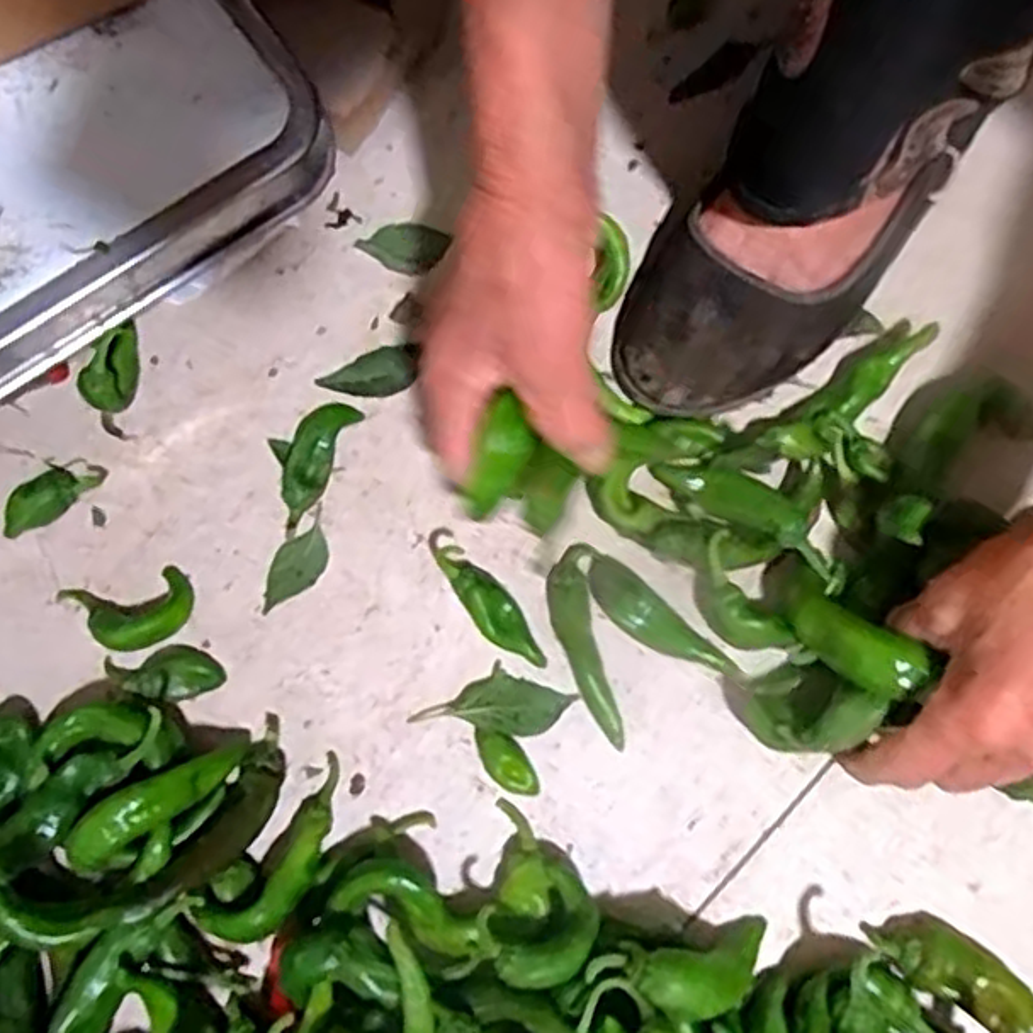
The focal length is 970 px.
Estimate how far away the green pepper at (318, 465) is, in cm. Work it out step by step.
Endpoints: (352, 406), (286, 530)
Physical size ≈ 6.5 cm
Apparent size = √((352 - 286)² + (530 - 406)²) = 140 px
Depth = focal length · physical size / apparent size = 970 · 6.5 / 140 = 45.0 cm
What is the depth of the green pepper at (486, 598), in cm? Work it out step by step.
Endpoints: (444, 529), (536, 666)
Physical size ≈ 7.4 cm
Apparent size = √((536 - 444)² + (666 - 529)²) = 165 px
Depth = focal length · physical size / apparent size = 970 · 7.4 / 165 = 43.5 cm
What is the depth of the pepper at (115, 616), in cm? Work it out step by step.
Endpoints: (59, 593), (194, 603)
Physical size ≈ 6.1 cm
Apparent size = √((194 - 59)² + (603 - 593)²) = 135 px
Depth = focal length · physical size / apparent size = 970 · 6.1 / 135 = 43.8 cm
